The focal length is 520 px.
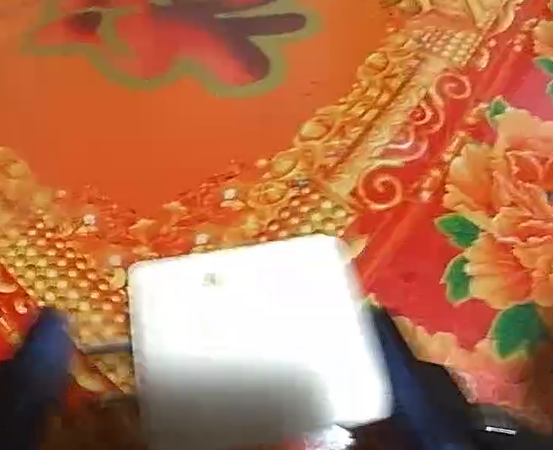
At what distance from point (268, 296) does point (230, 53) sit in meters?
0.12

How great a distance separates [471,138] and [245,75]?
9.4 cm

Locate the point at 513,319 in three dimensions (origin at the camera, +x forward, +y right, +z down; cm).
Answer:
(15.1, 7.6, 3.1)

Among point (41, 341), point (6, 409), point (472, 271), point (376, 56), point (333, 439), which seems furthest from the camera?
point (376, 56)

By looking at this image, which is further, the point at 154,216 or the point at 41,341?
the point at 154,216

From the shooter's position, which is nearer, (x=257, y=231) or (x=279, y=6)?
(x=257, y=231)

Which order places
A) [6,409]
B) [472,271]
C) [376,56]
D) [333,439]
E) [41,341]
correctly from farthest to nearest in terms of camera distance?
[376,56] → [472,271] → [333,439] → [41,341] → [6,409]

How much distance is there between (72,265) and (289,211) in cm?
7.3

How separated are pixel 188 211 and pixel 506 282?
10.7 centimetres

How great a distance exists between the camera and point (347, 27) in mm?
221

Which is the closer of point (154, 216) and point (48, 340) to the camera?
point (48, 340)

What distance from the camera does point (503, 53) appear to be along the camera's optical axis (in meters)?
0.22

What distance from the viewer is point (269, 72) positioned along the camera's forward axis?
204 millimetres

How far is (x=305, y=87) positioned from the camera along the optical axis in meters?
0.20

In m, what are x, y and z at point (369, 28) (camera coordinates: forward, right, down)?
(0.221, 0.044, -0.088)

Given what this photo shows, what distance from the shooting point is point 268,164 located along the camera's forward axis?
0.589 ft

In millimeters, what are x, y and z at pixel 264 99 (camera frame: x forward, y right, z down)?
(196, -4, -48)

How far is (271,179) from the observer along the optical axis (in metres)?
0.18

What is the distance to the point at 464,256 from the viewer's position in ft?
0.53

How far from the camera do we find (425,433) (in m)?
0.08

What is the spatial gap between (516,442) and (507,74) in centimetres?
18.0

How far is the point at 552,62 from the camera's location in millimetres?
215

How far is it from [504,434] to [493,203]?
111 millimetres
